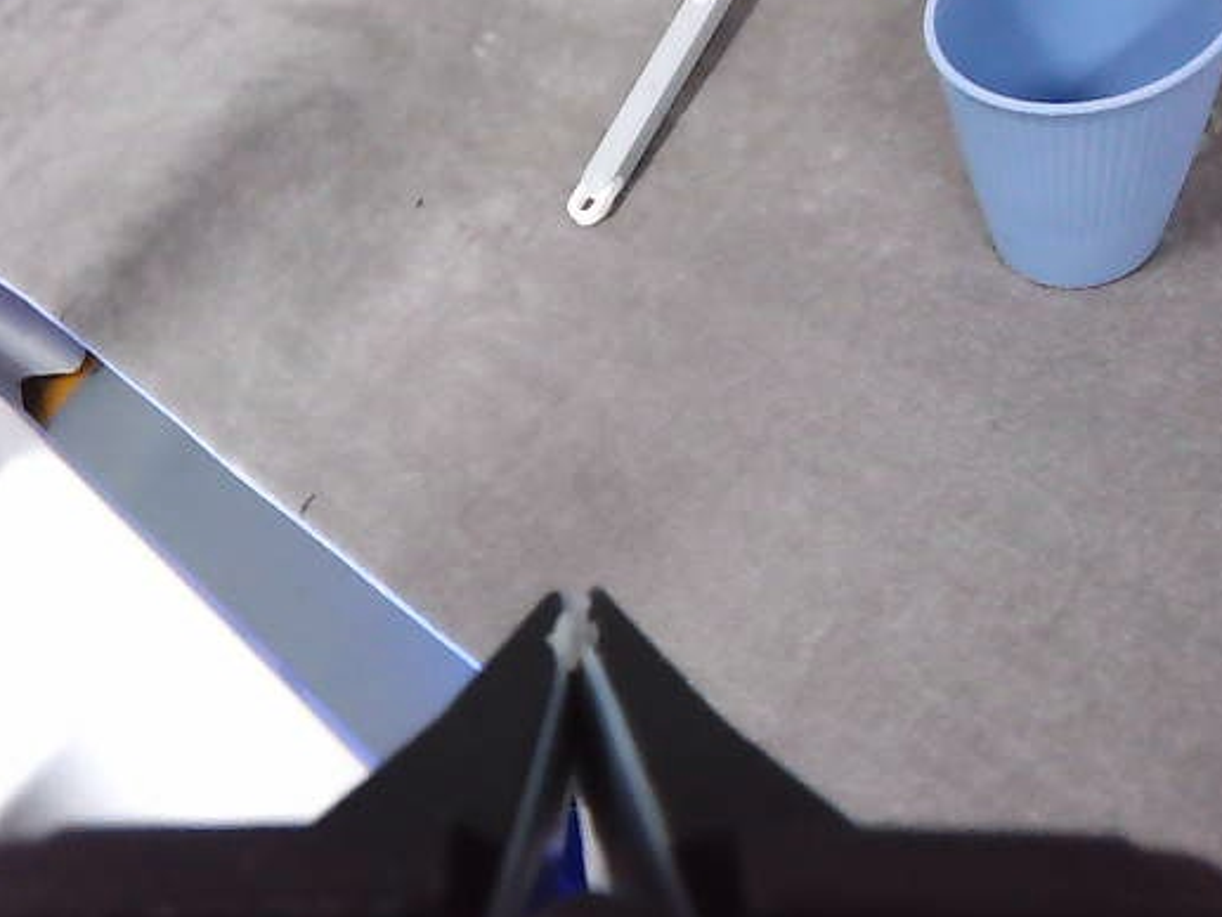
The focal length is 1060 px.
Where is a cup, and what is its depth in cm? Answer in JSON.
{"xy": [1086, 20], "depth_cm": 34.4}
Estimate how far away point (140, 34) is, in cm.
68.4
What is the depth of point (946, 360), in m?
0.378
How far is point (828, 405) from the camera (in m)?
0.388
